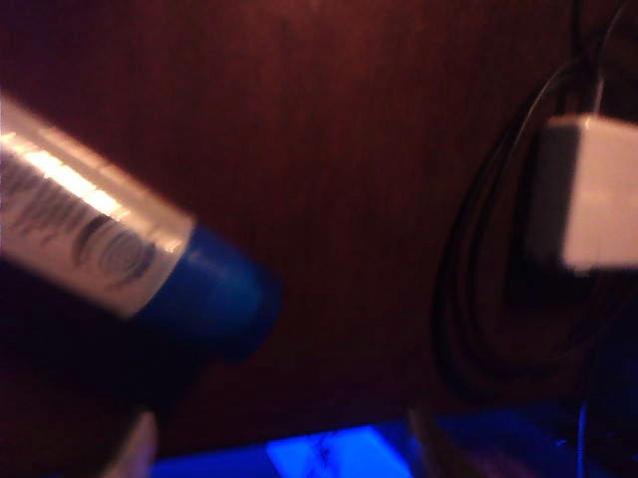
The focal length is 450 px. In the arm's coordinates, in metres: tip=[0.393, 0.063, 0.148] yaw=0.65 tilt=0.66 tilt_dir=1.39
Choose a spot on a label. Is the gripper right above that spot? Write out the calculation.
Label: pixel (83, 224)
Going straight down, the gripper lands at: (209, 330)
Gap right in the image ≈ -0.034 m
Gap up in the image ≈ 0.036 m
Image right, in the arm's axes = (cos(yaw), sin(yaw)) = (cos(0.65), sin(0.65)) = (0.796, 0.605)
Image up, in the arm's axes = (-sin(yaw), cos(yaw)) = (-0.605, 0.796)
Move = gap right * image right + gap up * image up = -0.034 * (0.796, 0.605) + 0.036 * (-0.605, 0.796) = (-0.049, 0.008) m
Target = tip + move = (0.393, 0.063) + (-0.049, 0.008) = (0.344, 0.071) m
Distance to move = sqrt((-0.049)^2 + 0.008^2) = 0.050 m
Lined up (within 0.02 m)? 0.050 >= 0.02, so no
